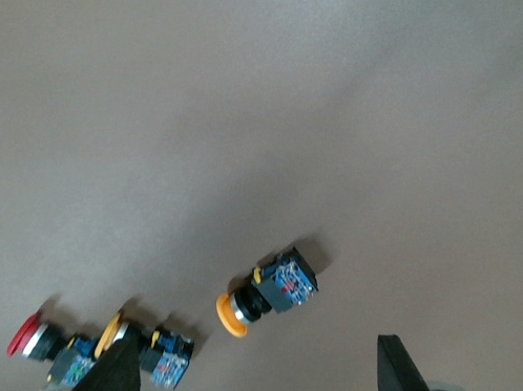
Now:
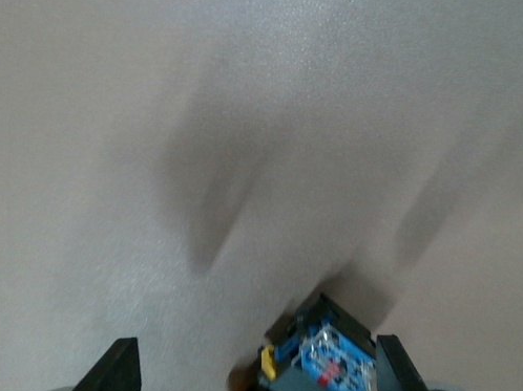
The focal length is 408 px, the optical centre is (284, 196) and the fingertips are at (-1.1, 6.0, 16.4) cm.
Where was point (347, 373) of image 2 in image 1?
[297, 289]
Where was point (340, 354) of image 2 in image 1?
[296, 278]
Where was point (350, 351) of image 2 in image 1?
[302, 278]
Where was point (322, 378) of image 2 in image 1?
[284, 288]
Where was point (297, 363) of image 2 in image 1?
[273, 277]
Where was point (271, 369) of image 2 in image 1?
[258, 278]
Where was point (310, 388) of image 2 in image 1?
[277, 292]
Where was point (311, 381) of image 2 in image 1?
[278, 288]
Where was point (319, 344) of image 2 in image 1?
[287, 270]
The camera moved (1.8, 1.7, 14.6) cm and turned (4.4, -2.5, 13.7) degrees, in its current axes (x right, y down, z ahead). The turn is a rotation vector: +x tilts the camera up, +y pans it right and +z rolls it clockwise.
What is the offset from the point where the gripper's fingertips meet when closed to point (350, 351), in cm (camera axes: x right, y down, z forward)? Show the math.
Match in image 1: (302, 278)
Lens distortion: small
With the camera's turn undone = (302, 278) rotated by (-4.4, 2.5, -13.7) degrees = (343, 302)
Shift in y = 302 − 351 = -49 px
Pixels from centre = 302 − 196 = 106 px
Depth = (focal length × move down − pixels from centre × move ahead) ÷ shift = (408 × 1.7 − 106 × 14.6) ÷ (-49) = (693.6 − 1547.6) ÷ (-49) = -854 ÷ (-49) = 17.4 cm
Right of the camera = (x − centre x) × depth ÷ focal length = (350 − 284) × 17.4 ÷ 408 = 2.8 cm
Down from the camera = (y − centre y) × depth ÷ focal length = (351 − 196) × 17.4 ÷ 408 = 6.6 cm
Offset = (right, down, depth) − fingertips = (2.8, 6.6, 17.4) − (-1.1, 6.0, 16.4) = (3.9, 0.6, 1.0) cm
Between the fingers? maybe
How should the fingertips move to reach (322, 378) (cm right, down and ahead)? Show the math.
Match in image 1: (284, 288)
Lens distortion: small
With the camera's turn undone = (284, 288) rotated by (-4.4, 2.5, -13.7) degrees = (328, 317)
Shift in y = 317 − 378 = -61 px
Pixels from centre = 317 − 196 = 121 px
Depth = (focal length × move down − pixels from centre × move ahead) ÷ shift = (408 × 1.7 − 121 × 14.6) ÷ (-61) = (693.6 − 1766.6) ÷ (-61) = -1073 ÷ (-61) = 17.6 cm
Right of the camera = (x − centre x) × depth ÷ focal length = (322 − 284) × 17.6 ÷ 408 = 1.6 cm
Down from the camera = (y − centre y) × depth ÷ focal length = (378 − 196) × 17.6 ÷ 408 = 7.9 cm
Offset = (right, down, depth) − fingertips = (1.6, 7.9, 17.6) − (-1.1, 6.0, 16.4) = (2.7, 1.9, 1.2) cm
Between the fingers? no
